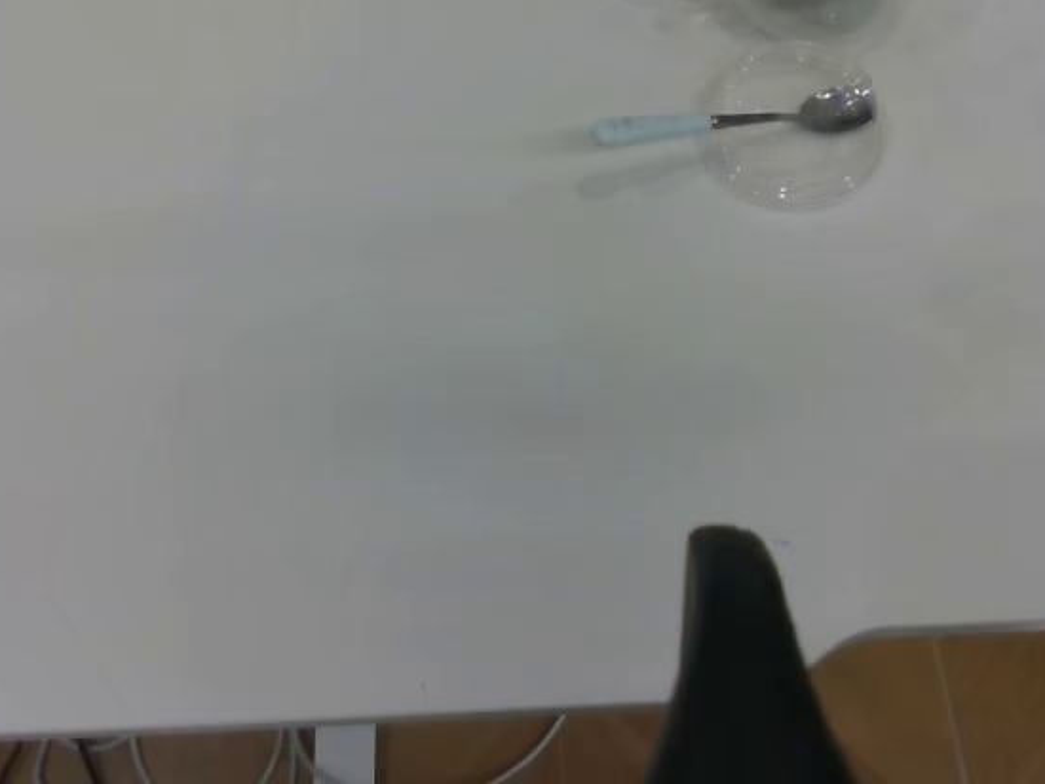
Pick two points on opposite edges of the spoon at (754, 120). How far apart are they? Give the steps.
True size ≈ 13.2 cm
Endpoints: (599, 143), (875, 104)
Size in the image = √((875 - 599)² + (143 - 104)²) = 279 px
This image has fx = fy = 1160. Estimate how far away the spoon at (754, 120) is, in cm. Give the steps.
Depth = focal length · true size / size in the image = 1160 · 13.2 / 279 = 54.9 cm
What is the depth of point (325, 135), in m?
0.55
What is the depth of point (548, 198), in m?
0.54
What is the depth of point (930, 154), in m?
0.55
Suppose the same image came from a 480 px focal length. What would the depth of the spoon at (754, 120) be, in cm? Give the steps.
Depth = focal length · true size / size in the image = 480 · 13.2 / 279 = 22.7 cm
